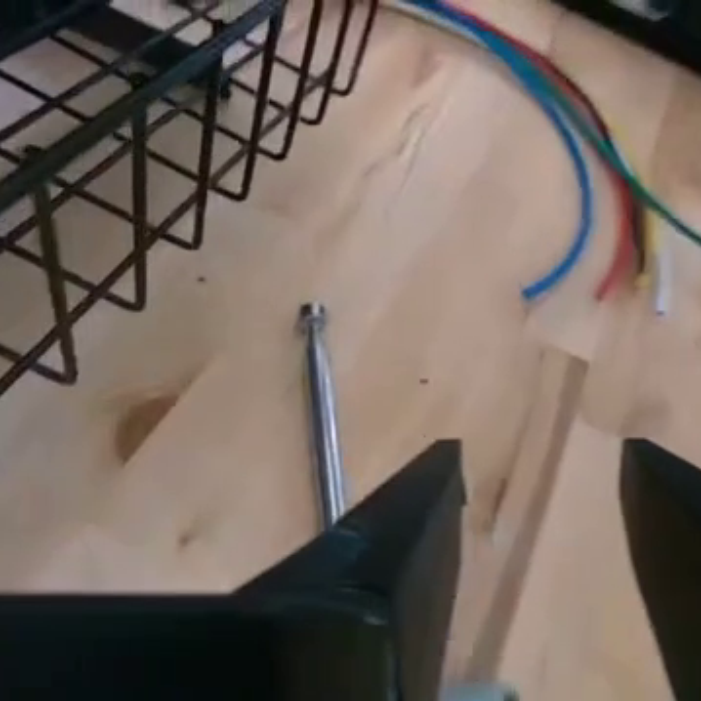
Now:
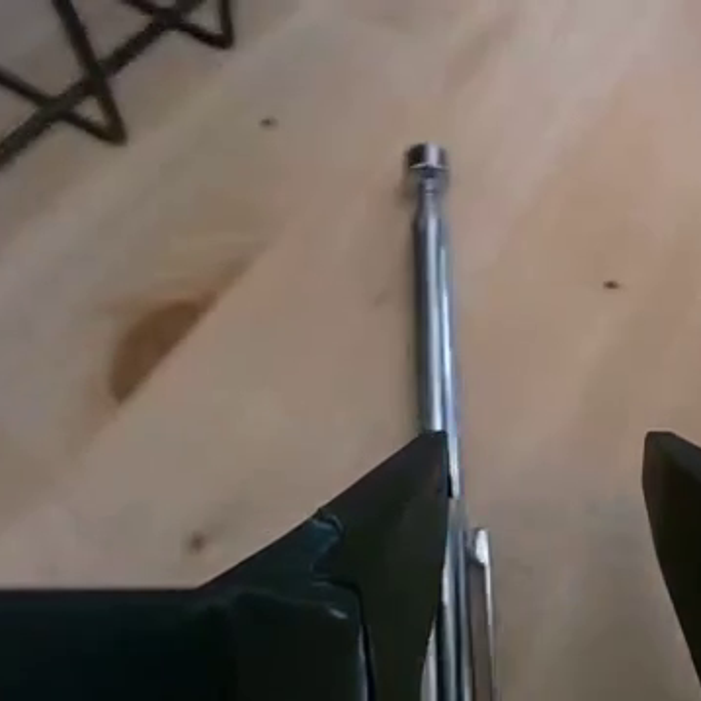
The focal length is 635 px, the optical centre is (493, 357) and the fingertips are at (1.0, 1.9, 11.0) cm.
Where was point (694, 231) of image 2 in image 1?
[471, 347]
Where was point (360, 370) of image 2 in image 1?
[275, 438]
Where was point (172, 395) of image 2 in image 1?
[157, 456]
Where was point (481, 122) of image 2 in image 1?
[341, 280]
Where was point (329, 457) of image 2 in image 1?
[260, 486]
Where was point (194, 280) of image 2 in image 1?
[163, 386]
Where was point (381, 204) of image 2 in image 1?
[283, 336]
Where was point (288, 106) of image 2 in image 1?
[214, 268]
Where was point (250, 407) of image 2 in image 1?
[208, 460]
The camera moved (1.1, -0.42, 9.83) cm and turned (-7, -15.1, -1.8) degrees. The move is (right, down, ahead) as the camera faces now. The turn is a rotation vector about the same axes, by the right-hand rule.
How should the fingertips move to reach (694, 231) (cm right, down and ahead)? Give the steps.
In image 1: (471, 347)
Lens distortion: small
Without the rotation = (471, 347) rotated by (7, 15.1, 1.8) degrees = (643, 269)
Parallax in x = 643 - 694 = -51 px
Pixels from centre = 643 - 493 = 150 px
Depth = (focal length * move right - pixels from centre * move ahead) / parallax = (635 * 1.1 - 150 * 9.83) / (-51) = (698.5 - 1474.5) / (-51) = -776 / (-51) = 15.2 cm
Right of the camera = (x - centre x) * depth / focal length = (694 - 493) * 15.2 / 635 = 4.8 cm
Down from the camera = (y - centre y) * depth / focal length = (231 - 357) * 15.2 / 635 = -3.0 cm
Offset = (right, down, depth) - fingertips = (4.8, -3.0, 15.2) - (1.0, 1.9, 11.0) = (3.8, -4.9, 4.2) cm
Between the fingers? no
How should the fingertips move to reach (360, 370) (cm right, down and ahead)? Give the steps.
In image 1: (275, 438)
Lens distortion: small
Without the rotation = (275, 438) rotated by (7, 15.1, 1.8) degrees = (450, 353)
Parallax in x = 450 - 360 = 90 px
Pixels from centre = 450 - 493 = -43 px
Depth = (focal length * move right - pixels from centre * move ahead) / parallax = (635 * 1.1 - (-43) * 9.83) / 90 = (698.5 - (-422.69)) / 90 = 1121.19 / 90 = 12.5 cm
Right of the camera = (x - centre x) * depth / focal length = (360 - 493) * 12.5 / 635 = -2.6 cm
Down from the camera = (y - centre y) * depth / focal length = (370 - 357) * 12.5 / 635 = 0.3 cm
Offset = (right, down, depth) - fingertips = (-2.6, 0.3, 12.5) - (1.0, 1.9, 11.0) = (-3.6, -1.6, 1.5) cm
Between the fingers? no
